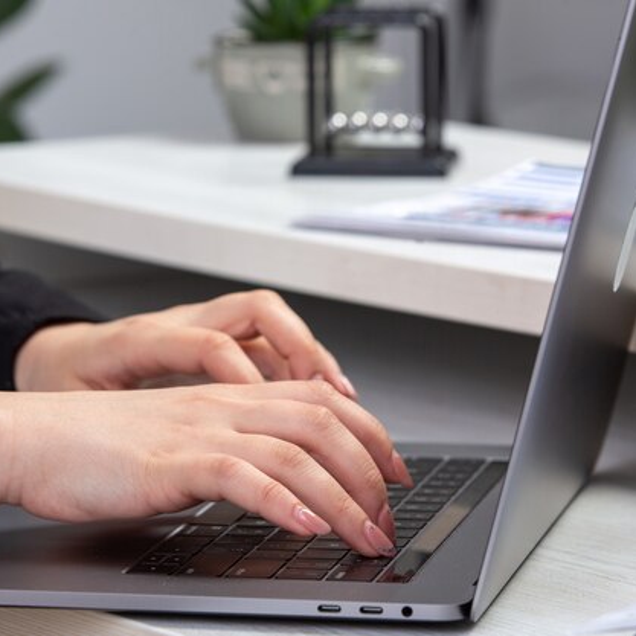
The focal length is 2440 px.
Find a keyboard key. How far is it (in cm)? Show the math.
Location: (209, 565)
Opposite edges: (177, 572), (240, 555)
Apparent span = √((240 - 177)² + (572 - 555)²) = 65 px
Actual span ≈ 2.4 cm
Depth = focal length · actual span / apparent span = 2440 · 2.4 / 65 = 90.1 cm
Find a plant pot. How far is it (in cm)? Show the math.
Location: (284, 83)
Opposite edges: (220, 89), (398, 72)
Apparent span = √((398 - 220)² + (89 - 72)²) = 179 px
Actual span ≈ 12.6 cm
Depth = focal length · actual span / apparent span = 2440 · 12.6 / 179 = 171.8 cm
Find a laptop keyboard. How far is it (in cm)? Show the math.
Location: (308, 552)
Opposite edges: (125, 571), (485, 464)
Apparent span = √((485 - 125)² + (571 - 464)²) = 376 px
Actual span ≈ 14.0 cm
Depth = focal length · actual span / apparent span = 2440 · 14.0 / 376 = 90.9 cm
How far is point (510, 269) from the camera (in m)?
1.104
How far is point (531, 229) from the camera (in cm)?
116.8
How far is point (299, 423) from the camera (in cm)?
91.6
